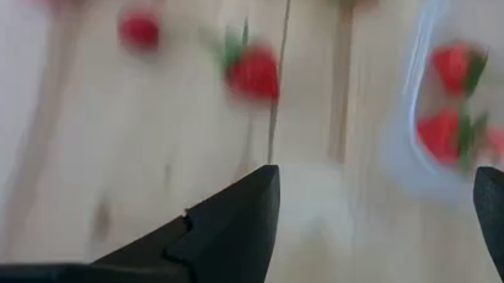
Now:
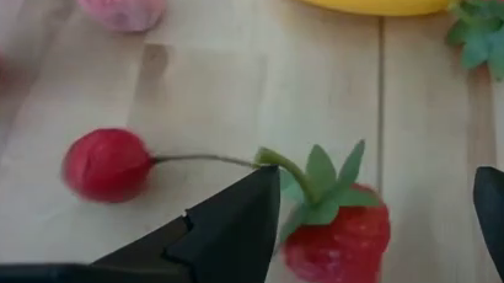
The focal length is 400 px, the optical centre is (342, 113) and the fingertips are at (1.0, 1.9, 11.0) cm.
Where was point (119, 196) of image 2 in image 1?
[147, 45]
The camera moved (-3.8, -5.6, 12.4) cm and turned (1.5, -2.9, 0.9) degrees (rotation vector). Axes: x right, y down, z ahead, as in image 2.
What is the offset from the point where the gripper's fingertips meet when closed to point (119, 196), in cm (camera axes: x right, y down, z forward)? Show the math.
Same point in image 1: (147, 45)
Lens distortion: small
With the camera's turn undone = (147, 45) rotated by (-1.5, 2.9, -0.9) degrees = (171, 60)
Parallax in y = 60 - 196 = -136 px
Pixels from centre = 60 - 113 = -53 px
Depth = (focal length * move down - pixels from centre * move ahead) / parallax = (400 * (-5.6) - (-53) * 12.4) / (-136) = (-2240 - (-657.2)) / (-136) = -1582.8 / (-136) = 11.6 cm
Right of the camera = (x - centre x) * depth / focal length = (119 - 342) * 11.6 / 400 = -6.5 cm
Down from the camera = (y - centre y) * depth / focal length = (196 - 113) * 11.6 / 400 = 2.4 cm
From the fingertips = (right, down, depth) - fingertips = (-6.5, 2.4, 11.6) - (1.0, 1.9, 11.0) = (-7.5, 0.5, 0.6) cm
Is that point where the fingertips would close? no
